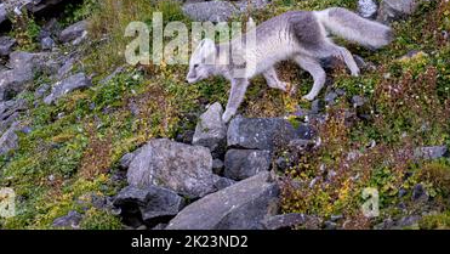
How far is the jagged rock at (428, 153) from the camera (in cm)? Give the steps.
Edge pixels: (413, 153), (447, 150)
True size ≈ 34.1 cm
Size in the image = √((447 − 413)² + (153 − 150)²) = 34 px
Focal length ≈ 880 px
Depth = focal length × true size / size in the image = 880 × 34.1 / 34 = 882.6 cm
